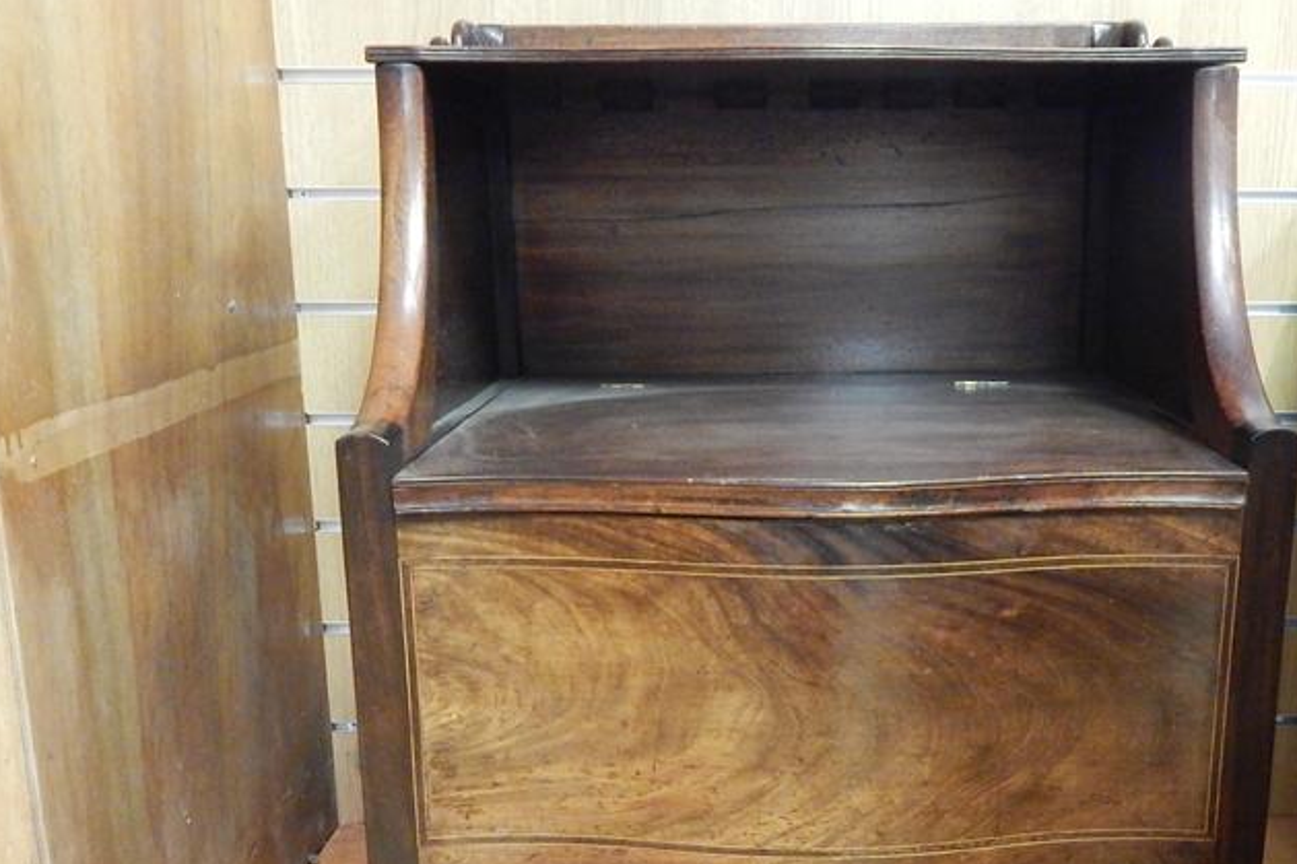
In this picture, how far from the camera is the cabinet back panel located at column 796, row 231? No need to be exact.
174 cm
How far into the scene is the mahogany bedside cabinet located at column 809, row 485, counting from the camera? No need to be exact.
130 cm
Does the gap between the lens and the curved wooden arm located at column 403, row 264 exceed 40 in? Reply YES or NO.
YES
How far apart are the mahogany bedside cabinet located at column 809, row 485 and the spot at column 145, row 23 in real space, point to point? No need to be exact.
61 cm
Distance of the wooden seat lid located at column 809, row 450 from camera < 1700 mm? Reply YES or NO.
YES
